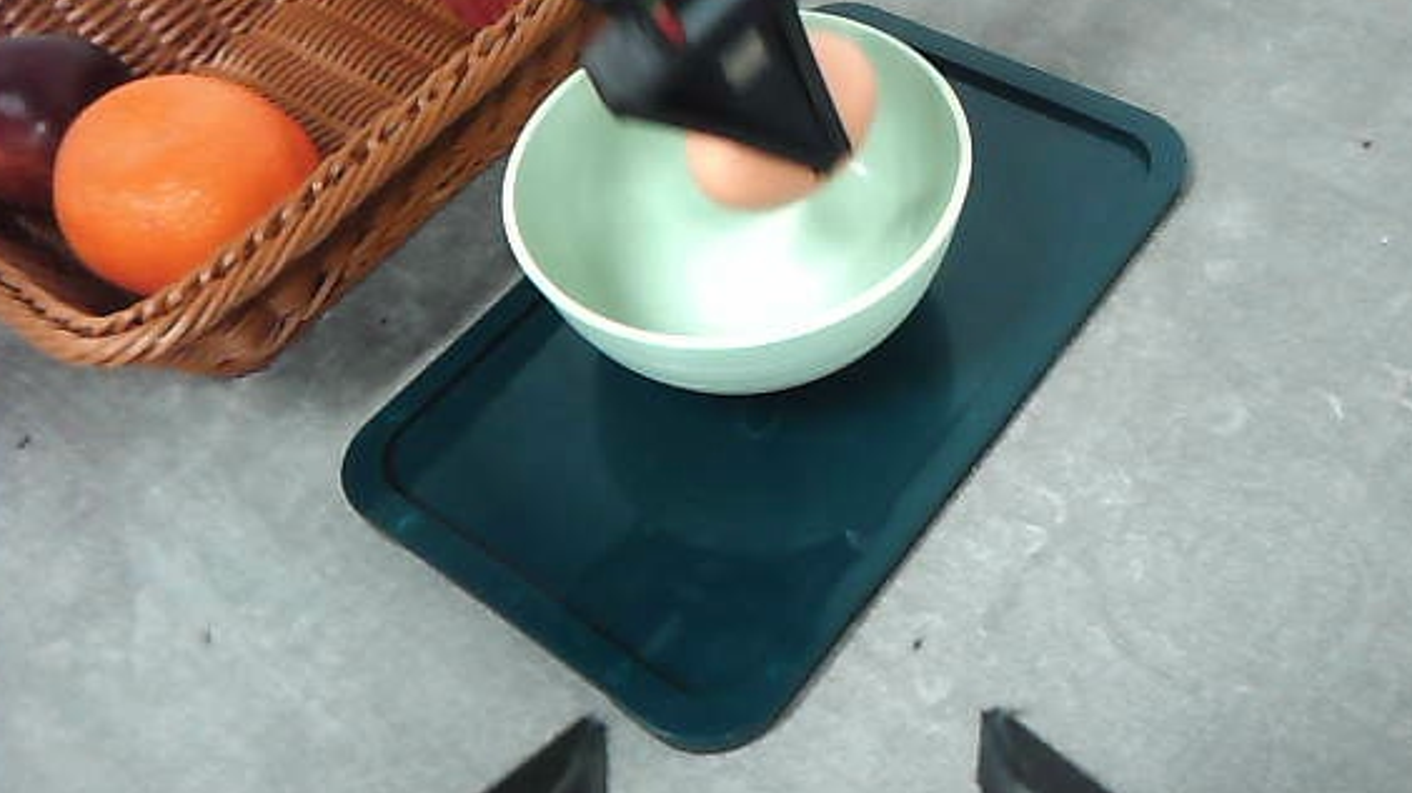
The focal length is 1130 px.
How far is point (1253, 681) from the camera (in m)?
0.296
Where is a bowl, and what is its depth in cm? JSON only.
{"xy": [707, 296], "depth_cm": 36.9}
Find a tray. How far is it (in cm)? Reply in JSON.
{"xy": [692, 544], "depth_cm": 32.7}
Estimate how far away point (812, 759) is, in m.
0.296
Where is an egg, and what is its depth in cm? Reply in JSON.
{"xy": [742, 176], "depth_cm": 31.5}
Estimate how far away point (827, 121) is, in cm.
29.9
